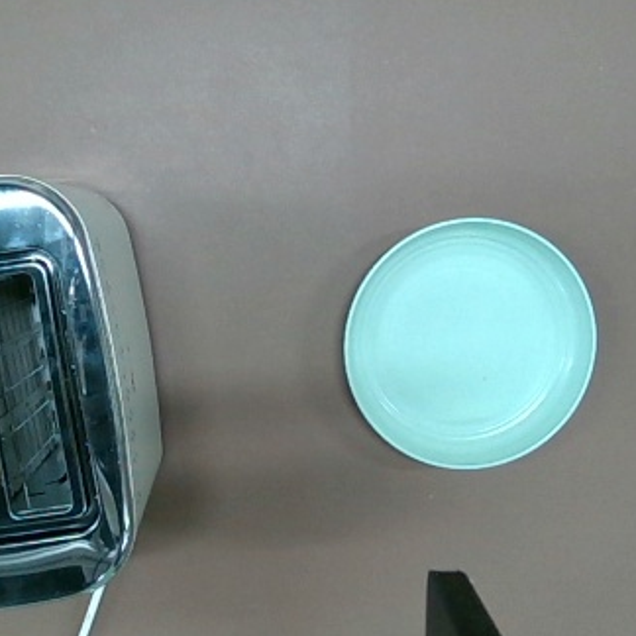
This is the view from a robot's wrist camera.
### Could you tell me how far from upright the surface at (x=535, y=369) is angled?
~87 degrees

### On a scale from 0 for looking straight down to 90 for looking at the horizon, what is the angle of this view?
~10 degrees

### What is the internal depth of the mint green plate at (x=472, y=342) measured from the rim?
~0.6 inches

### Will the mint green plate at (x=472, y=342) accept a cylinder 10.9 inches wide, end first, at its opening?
no

